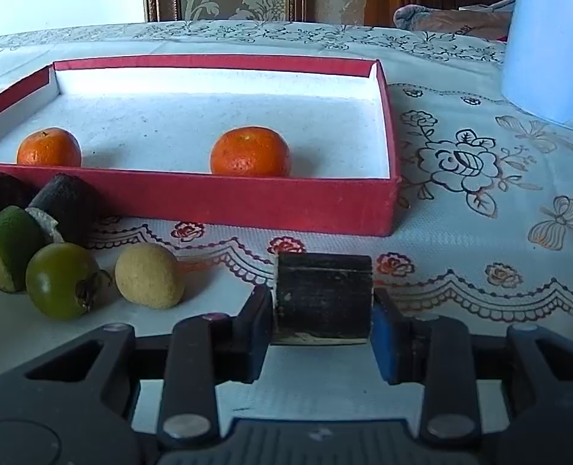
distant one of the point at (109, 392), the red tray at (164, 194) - The red tray at (164, 194).
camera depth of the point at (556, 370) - 71 mm.
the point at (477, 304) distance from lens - 184 mm.
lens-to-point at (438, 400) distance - 65 mm.
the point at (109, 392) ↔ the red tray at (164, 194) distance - 162 mm.
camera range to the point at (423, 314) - 183 mm.
